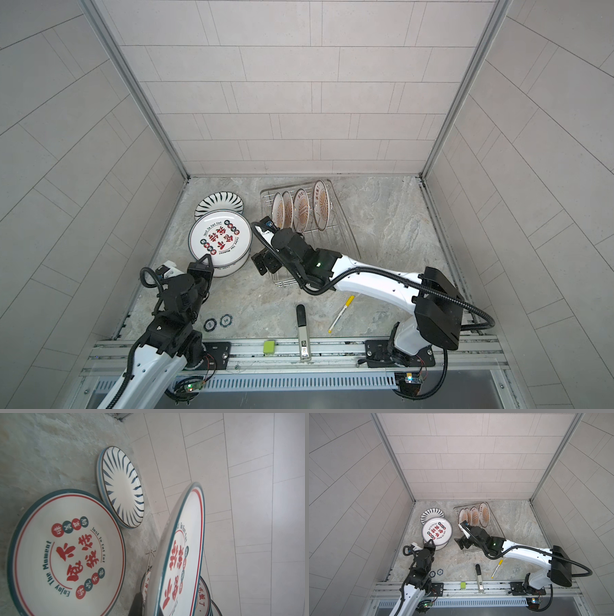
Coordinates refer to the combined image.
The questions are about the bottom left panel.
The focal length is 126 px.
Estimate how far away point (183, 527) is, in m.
0.159
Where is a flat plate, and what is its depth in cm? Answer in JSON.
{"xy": [65, 561], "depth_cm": 18.4}
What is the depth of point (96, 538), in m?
0.246
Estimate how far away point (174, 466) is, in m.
0.533
